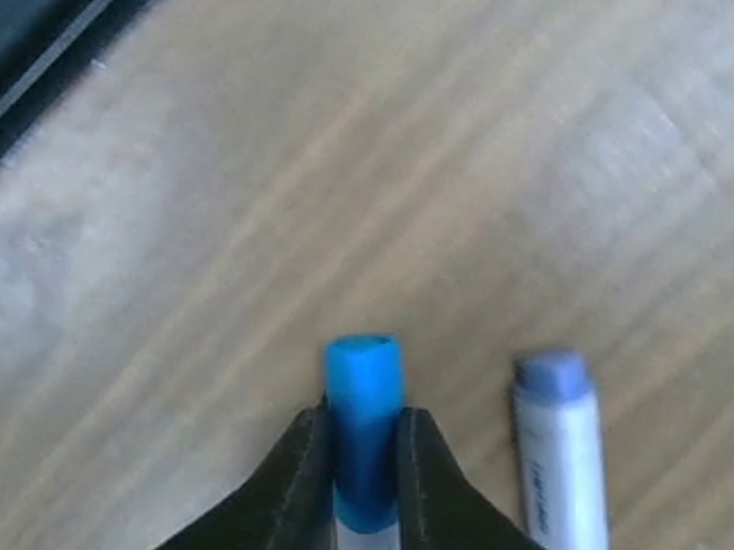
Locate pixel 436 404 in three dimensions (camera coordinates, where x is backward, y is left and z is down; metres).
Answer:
(-0.151, -0.012, 0.022)

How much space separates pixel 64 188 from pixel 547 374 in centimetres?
8.4

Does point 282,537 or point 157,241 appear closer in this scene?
point 282,537

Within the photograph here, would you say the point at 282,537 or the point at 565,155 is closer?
the point at 282,537

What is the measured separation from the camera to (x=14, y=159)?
147 mm

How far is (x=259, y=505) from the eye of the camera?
101mm

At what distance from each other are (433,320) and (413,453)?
0.111 ft

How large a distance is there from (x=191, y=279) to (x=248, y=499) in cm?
5.4

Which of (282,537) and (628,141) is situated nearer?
(282,537)

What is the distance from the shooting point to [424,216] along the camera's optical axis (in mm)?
147

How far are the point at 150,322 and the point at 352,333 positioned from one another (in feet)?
0.11

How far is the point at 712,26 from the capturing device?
0.462 feet

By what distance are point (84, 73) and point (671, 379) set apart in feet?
0.36

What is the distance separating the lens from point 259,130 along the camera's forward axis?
0.14m

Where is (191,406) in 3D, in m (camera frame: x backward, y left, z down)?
(-0.153, 0.030, 0.023)

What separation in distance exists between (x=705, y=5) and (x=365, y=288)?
0.07m

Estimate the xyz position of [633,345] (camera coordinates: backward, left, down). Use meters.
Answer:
(-0.149, -0.045, 0.012)

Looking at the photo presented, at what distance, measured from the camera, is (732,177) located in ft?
0.47

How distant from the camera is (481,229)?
0.15m

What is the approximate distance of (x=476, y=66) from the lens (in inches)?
5.62

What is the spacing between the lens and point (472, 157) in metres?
0.14
